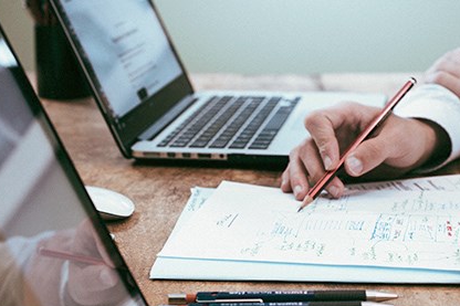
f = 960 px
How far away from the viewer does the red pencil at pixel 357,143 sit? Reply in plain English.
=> I'd say 802 mm.
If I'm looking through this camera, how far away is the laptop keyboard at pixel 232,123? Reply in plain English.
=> The laptop keyboard at pixel 232,123 sits about 948 mm away.
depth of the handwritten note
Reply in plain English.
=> About 721 mm from the camera.
